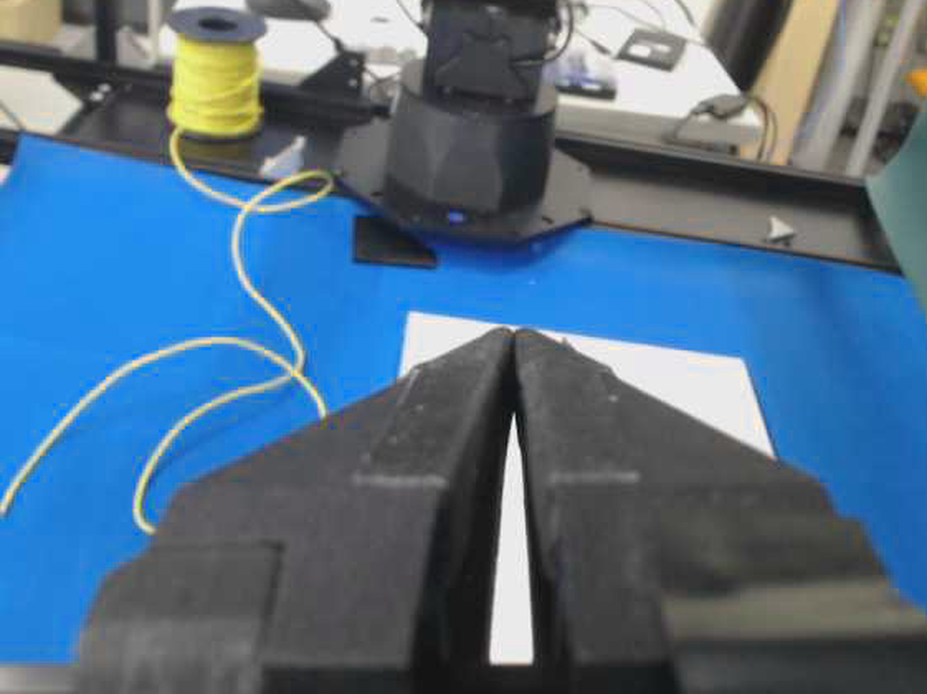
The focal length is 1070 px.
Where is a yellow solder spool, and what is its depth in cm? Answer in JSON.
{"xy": [217, 71], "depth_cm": 76.5}
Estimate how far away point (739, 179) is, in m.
0.872
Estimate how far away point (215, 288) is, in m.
0.627
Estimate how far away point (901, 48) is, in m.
2.377
